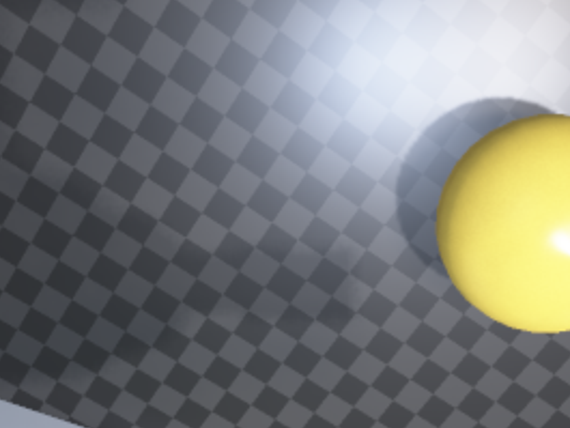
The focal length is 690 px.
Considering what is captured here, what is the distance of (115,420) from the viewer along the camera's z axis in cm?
27.5

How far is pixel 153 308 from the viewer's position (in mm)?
261

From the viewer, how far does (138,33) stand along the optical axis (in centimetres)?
23.6

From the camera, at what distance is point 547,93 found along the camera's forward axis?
22.9 centimetres

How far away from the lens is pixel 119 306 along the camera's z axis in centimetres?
26.2

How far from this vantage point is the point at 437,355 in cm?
25.7

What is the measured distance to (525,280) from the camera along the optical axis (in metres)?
0.18

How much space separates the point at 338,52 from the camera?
232mm
